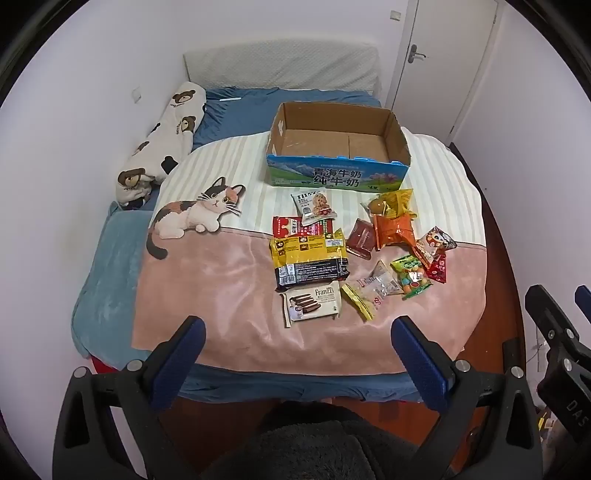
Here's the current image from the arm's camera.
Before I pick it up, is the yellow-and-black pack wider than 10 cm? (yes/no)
No.
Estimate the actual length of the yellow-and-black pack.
12.5 cm.
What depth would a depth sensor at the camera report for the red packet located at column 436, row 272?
35.8 cm.
